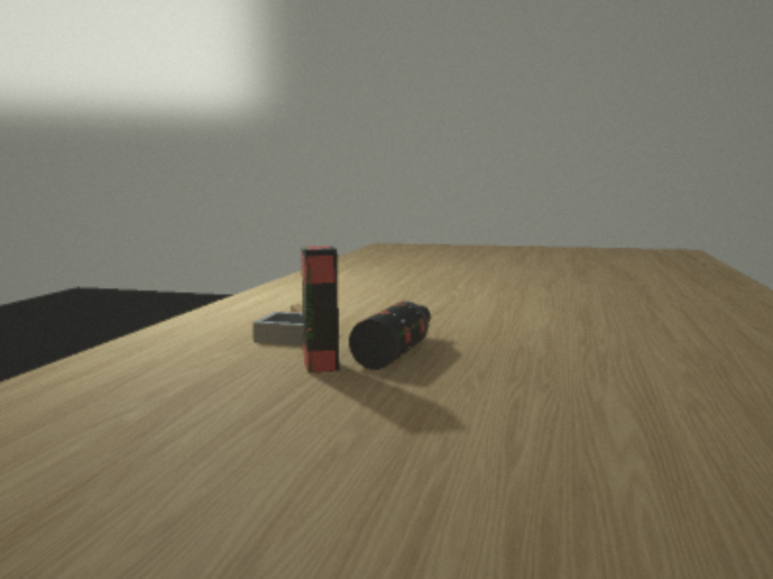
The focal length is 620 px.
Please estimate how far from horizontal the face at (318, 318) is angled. Around 90°
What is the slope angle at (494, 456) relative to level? Around 0°
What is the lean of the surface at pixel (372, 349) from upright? Around 0°
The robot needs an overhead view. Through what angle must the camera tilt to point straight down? Around 80°
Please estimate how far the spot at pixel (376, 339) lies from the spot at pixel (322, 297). Around 7.8 centimeters
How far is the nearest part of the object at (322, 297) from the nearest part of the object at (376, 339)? Around 1.3 centimeters
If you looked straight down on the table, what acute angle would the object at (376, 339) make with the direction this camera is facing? Around 23°
